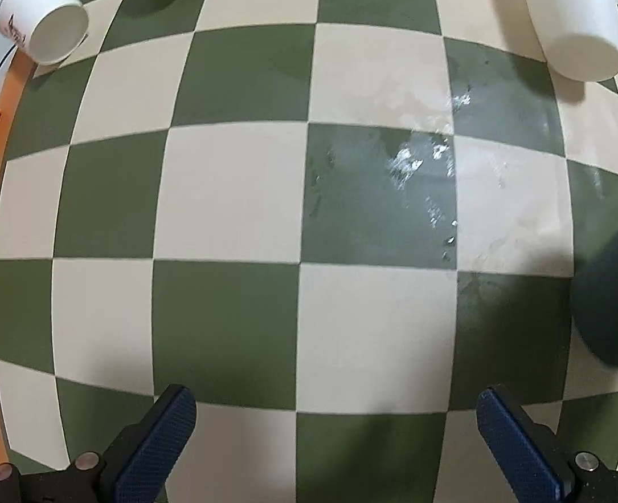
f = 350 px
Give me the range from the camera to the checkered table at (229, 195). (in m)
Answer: About 0.177 m
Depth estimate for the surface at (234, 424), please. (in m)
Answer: About 0.164 m
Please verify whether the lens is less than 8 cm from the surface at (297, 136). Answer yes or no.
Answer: No
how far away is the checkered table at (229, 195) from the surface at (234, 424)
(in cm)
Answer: About 11.9 cm
